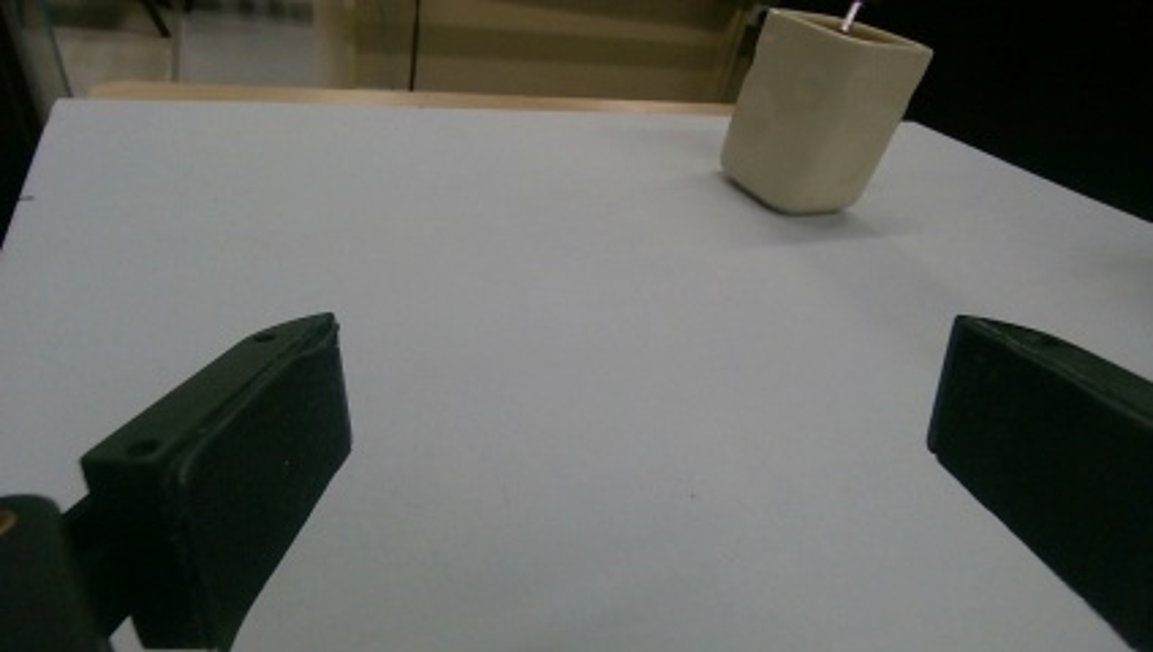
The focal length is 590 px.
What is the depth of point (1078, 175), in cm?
91.8
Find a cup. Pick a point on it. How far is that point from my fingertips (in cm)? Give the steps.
Where the fingertips would meet: at (629, 336), depth: about 11.2 cm
Cup: at (819, 112), depth: about 34.2 cm
Ahead = object depth - fingertip depth = 34.2 - 11.2 = 23.0 cm
Right of the fingertips: about 13.1 cm
Down from the fingertips: about -12.6 cm
Total distance = sqrt(ahead^2 + right^2 + down^2) = sqrt(23.0^2 + 13.1^2 + (-12.6)^2) = 29.3 cm
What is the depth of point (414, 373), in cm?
20.5
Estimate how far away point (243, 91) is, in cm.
43.0
